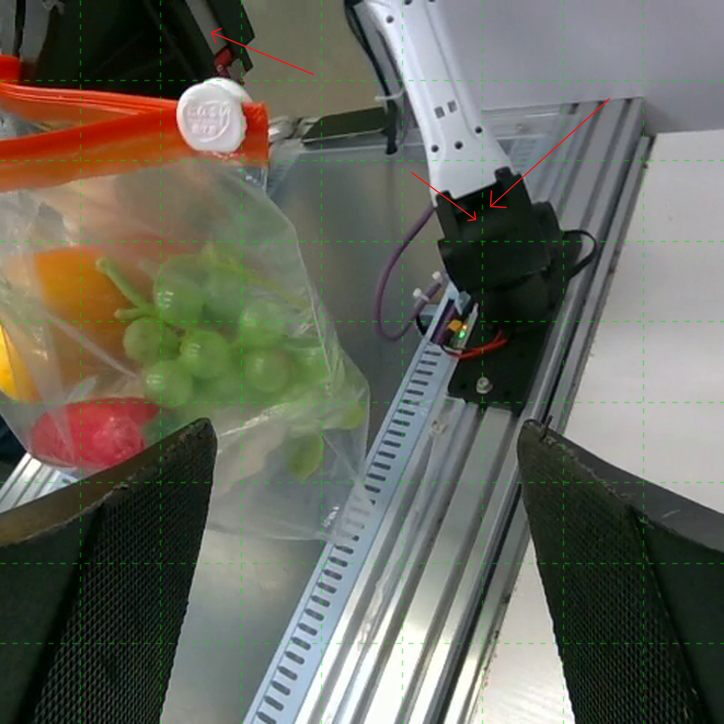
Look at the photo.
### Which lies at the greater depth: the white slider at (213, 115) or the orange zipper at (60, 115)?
the orange zipper

